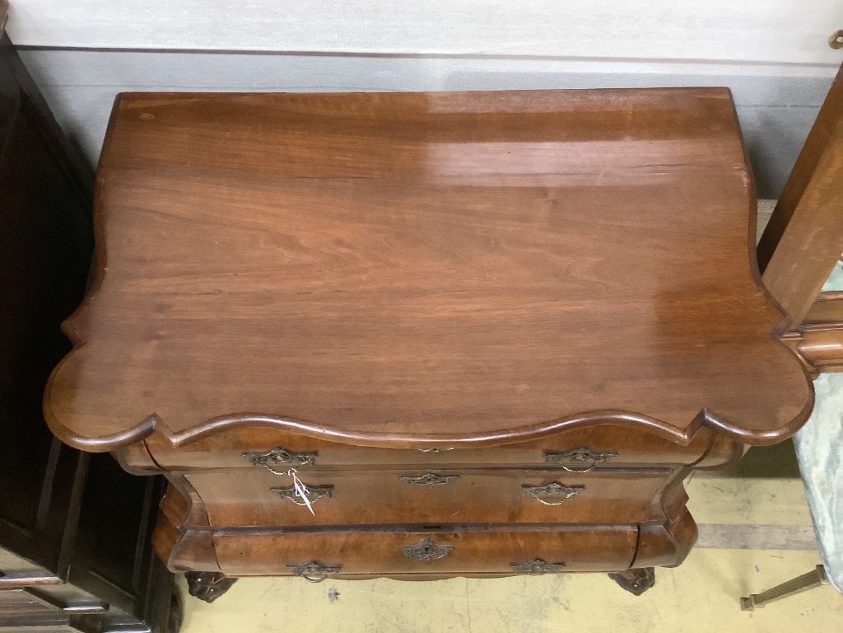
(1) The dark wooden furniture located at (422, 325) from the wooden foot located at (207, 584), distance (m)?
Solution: 0.72 m
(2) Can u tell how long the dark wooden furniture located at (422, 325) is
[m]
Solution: 0.88 m
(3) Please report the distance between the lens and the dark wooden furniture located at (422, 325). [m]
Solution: 1.10 m
